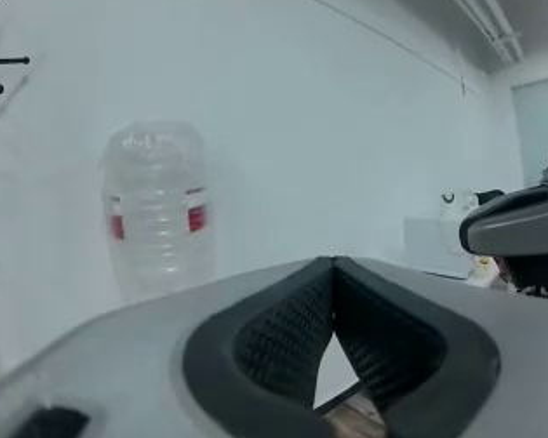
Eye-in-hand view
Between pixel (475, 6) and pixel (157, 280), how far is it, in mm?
2746 millimetres

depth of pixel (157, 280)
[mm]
663 millimetres

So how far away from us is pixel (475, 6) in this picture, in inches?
49.8 inches

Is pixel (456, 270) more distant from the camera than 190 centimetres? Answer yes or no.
No

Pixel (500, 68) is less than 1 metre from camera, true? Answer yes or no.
No

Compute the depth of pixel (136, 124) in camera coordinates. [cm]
57.2 centimetres

